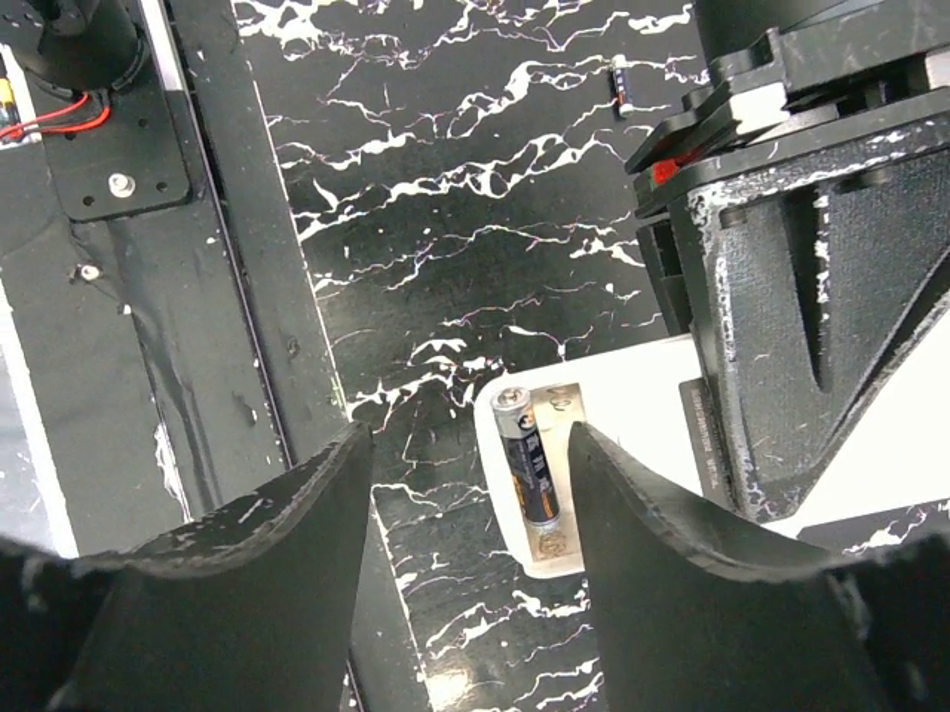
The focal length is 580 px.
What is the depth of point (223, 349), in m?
0.350
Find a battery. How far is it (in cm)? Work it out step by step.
Pixel: (512, 408)
Endpoints: (508, 389), (545, 530)
Size in the image = √((545 − 508)² + (530 − 389)²) = 146 px
Real size ≈ 3.9 cm
Depth = focal length × real size ÷ size in the image = 580 × 3.9 ÷ 146 = 15.5 cm
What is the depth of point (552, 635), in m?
0.380
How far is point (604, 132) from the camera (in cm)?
42.0
